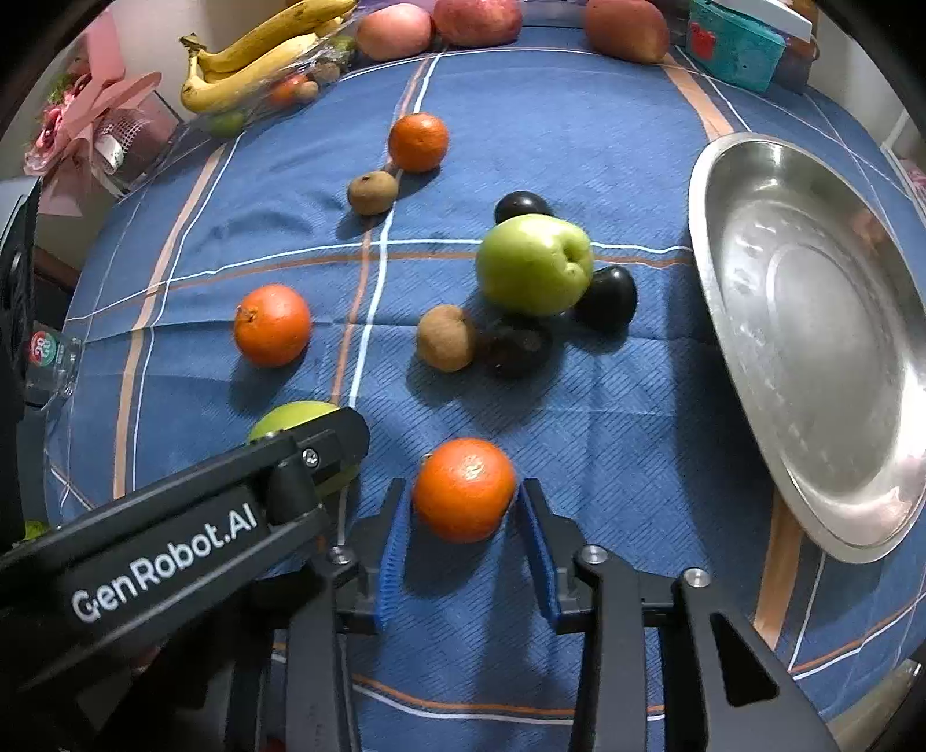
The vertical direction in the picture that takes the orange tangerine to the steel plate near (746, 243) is up.
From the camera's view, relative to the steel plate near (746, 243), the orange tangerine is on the left.
